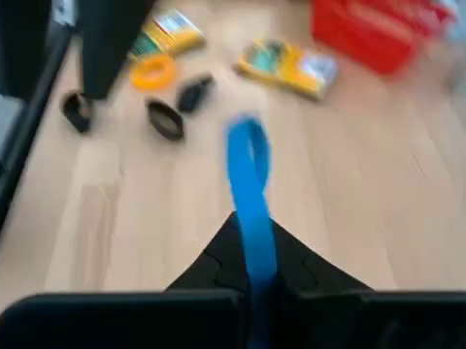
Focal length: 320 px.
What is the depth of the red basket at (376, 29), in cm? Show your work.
Physical span ~ 13.5 cm
Edges: (314, 37), (428, 37)
Apparent span = 428 - 314 = 114 px
Depth = focal length * physical span / apparent span = 320 * 13.5 / 114 = 37.9 cm
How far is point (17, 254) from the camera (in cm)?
25.6
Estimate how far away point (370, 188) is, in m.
0.30
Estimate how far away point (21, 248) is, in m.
0.26
